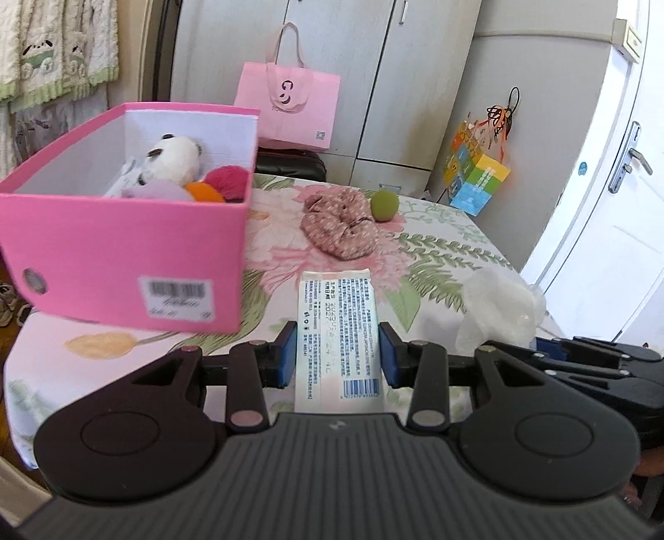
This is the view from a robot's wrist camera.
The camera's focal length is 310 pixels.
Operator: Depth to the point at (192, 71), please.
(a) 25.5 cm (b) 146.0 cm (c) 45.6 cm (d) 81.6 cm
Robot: (d)
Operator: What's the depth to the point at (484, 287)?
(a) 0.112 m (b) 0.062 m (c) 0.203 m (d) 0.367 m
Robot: (c)
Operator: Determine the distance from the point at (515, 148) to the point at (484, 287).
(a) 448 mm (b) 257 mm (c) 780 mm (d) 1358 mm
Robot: (c)
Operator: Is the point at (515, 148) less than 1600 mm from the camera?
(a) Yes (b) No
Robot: (a)
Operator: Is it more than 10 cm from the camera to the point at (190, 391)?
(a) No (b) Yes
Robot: (a)
